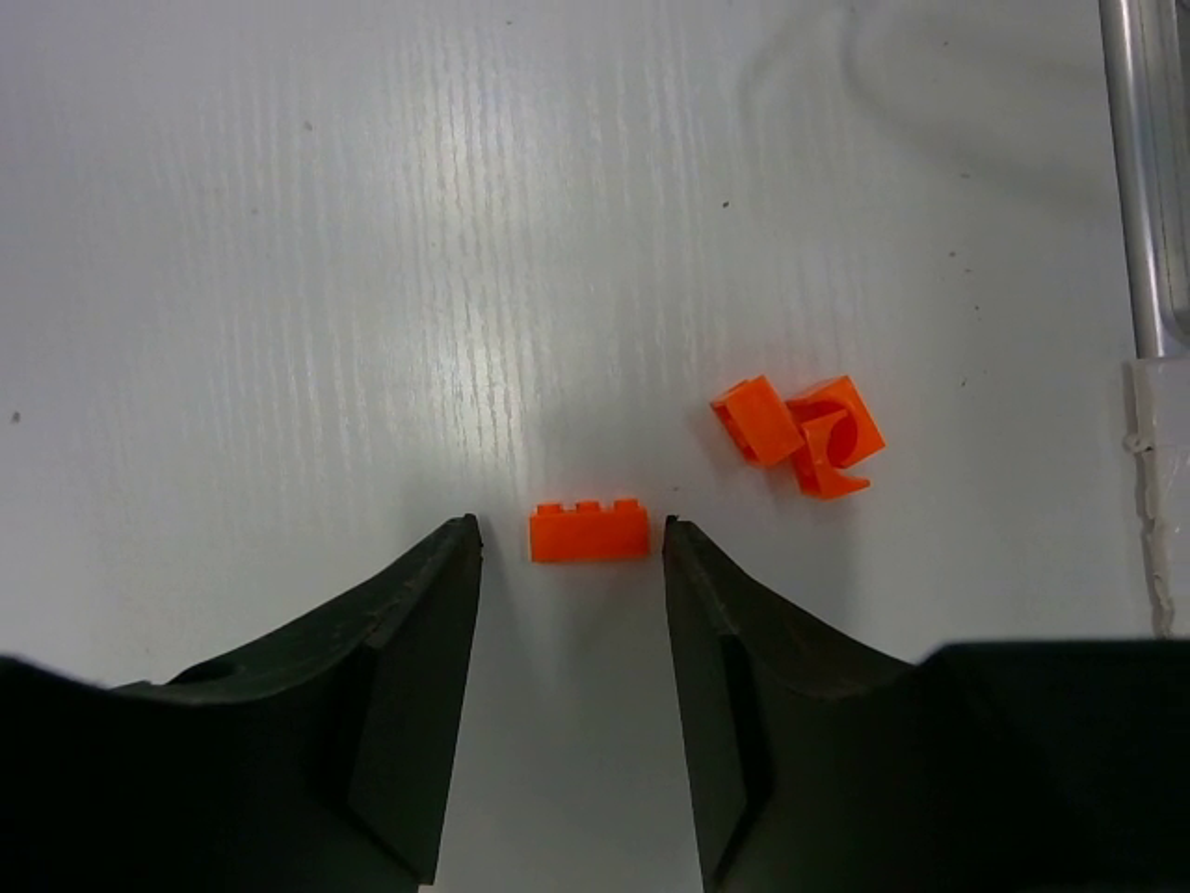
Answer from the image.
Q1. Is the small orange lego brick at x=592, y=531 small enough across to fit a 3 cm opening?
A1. Yes

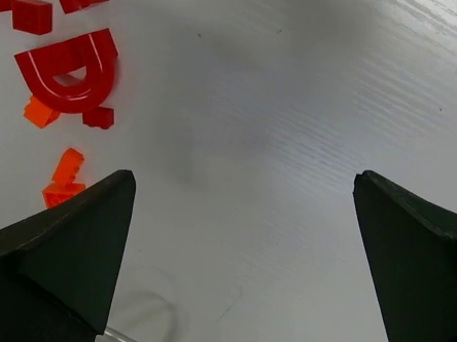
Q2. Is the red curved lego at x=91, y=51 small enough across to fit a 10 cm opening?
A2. Yes

